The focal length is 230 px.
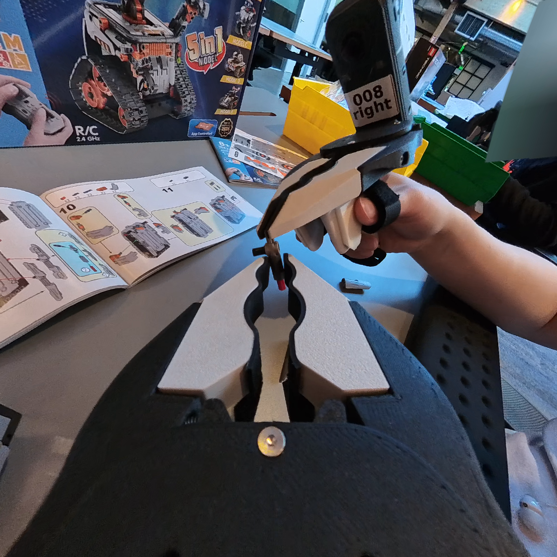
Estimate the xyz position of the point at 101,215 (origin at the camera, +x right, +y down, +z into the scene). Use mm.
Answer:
(-157, -56, 208)

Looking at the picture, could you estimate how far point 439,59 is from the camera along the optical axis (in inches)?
34.09

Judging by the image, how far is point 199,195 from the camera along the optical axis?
0.287 metres

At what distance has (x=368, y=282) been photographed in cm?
28.5

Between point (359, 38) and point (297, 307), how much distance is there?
7.69 inches

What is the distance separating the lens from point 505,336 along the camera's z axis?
5.348 feet

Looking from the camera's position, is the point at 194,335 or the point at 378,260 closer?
the point at 194,335

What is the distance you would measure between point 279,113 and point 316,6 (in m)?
6.743

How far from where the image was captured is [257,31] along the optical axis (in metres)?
0.321

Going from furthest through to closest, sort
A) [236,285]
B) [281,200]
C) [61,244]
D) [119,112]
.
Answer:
[119,112]
[61,244]
[281,200]
[236,285]

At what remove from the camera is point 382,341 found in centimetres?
7.8

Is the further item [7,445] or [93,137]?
[93,137]

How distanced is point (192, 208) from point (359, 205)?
192 mm

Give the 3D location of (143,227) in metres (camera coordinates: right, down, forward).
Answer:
(-0.125, -0.047, 0.216)

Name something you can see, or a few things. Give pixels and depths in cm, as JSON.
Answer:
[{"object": "toy box", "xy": [120, 69], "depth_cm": 24.5}, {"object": "open instruction booklet", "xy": [120, 226], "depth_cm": 20.8}, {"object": "green bin", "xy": [452, 168], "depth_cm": 61.5}, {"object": "grey table", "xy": [75, 361], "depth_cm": 14.4}]

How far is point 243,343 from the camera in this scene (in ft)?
0.254

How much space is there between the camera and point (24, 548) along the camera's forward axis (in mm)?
40

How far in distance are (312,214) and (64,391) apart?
0.174 m
